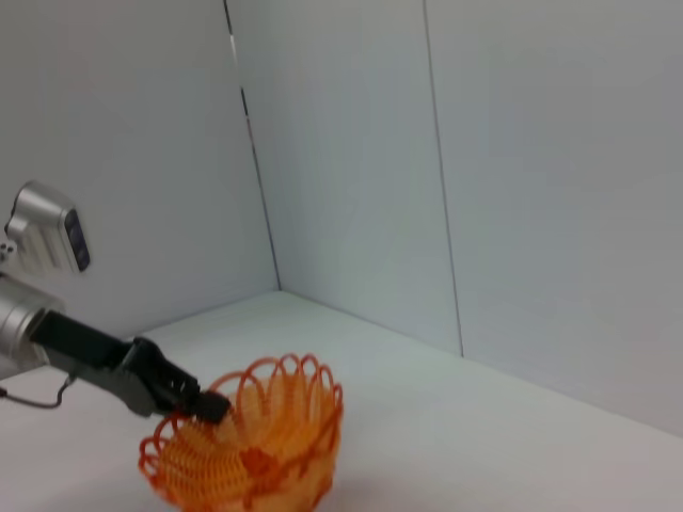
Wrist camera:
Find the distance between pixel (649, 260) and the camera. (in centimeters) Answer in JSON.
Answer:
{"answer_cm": 46}
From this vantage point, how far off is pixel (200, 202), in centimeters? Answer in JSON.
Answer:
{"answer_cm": 94}
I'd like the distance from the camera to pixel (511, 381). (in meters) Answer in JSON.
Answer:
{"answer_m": 0.60}
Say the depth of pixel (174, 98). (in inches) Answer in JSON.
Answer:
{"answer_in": 36}
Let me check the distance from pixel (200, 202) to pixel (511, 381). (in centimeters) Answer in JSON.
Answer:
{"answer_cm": 53}
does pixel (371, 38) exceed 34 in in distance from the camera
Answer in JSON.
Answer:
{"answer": false}
